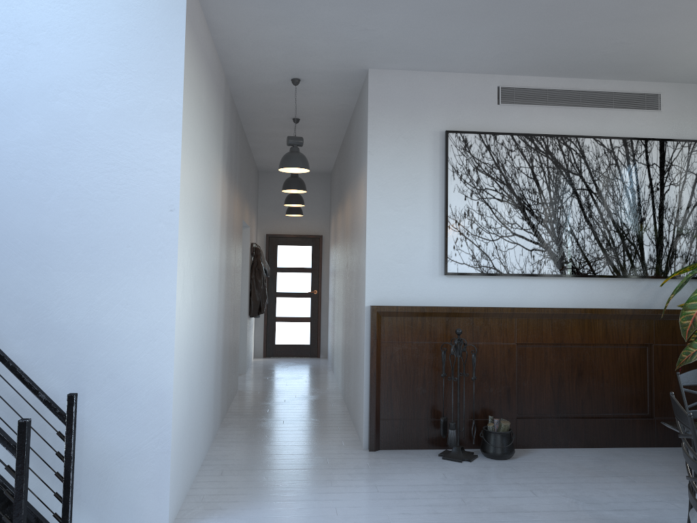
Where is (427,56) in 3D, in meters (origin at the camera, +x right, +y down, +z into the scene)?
(0.66, -1.51, 5.03)

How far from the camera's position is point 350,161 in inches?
272

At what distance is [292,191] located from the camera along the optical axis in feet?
23.7

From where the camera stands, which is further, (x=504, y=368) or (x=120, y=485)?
(x=504, y=368)

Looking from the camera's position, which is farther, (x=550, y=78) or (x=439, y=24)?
(x=550, y=78)

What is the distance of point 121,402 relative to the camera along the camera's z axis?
11.3ft

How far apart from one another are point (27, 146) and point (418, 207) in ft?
10.1

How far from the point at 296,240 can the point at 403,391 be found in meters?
6.02

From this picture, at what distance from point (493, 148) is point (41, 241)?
12.1ft

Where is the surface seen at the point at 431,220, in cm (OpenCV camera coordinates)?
(74, -14, 532)

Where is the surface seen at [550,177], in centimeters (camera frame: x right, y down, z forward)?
(181, -54, 540)

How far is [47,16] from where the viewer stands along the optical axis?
11.6 ft

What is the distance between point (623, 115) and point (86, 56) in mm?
4524

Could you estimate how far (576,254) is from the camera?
5.38 meters

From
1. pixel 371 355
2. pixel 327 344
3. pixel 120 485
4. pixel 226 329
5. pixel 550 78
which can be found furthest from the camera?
pixel 327 344

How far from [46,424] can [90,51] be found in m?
2.16

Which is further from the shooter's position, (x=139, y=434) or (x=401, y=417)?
(x=401, y=417)

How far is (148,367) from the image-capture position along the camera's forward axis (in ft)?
11.4

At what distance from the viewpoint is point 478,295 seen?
17.4ft

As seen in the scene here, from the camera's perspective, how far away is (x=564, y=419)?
5280 millimetres

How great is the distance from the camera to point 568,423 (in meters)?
5.28

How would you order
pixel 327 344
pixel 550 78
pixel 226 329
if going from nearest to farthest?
1. pixel 550 78
2. pixel 226 329
3. pixel 327 344

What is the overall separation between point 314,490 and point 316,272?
6.83m
